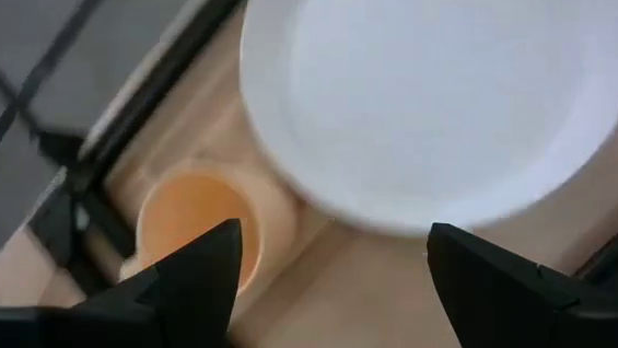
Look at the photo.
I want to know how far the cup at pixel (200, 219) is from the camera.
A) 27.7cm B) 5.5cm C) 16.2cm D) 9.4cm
A) 27.7cm
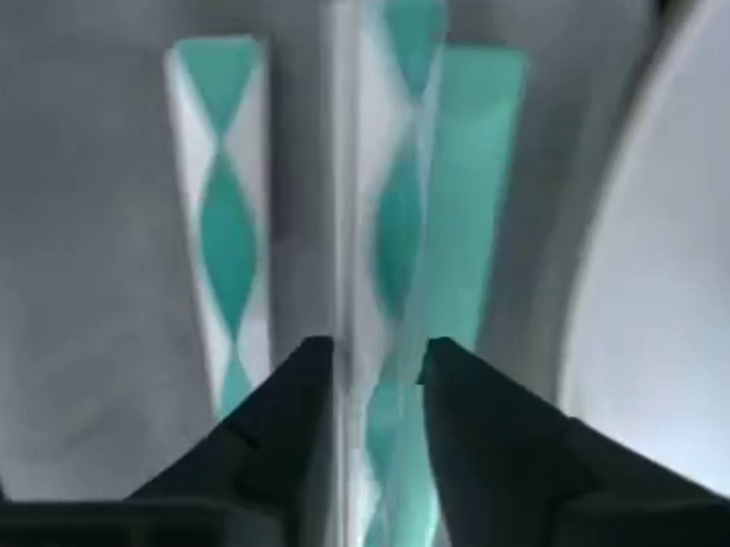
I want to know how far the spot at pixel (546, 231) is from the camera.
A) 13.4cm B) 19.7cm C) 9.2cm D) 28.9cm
A) 13.4cm
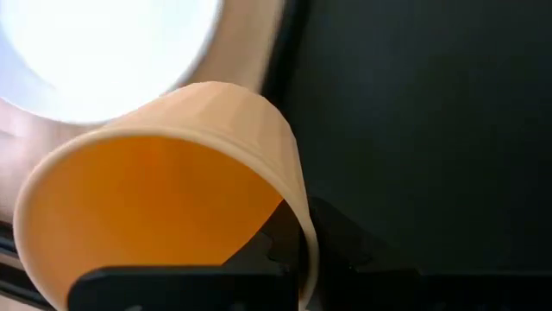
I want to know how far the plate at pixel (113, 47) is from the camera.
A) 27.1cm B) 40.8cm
A) 27.1cm
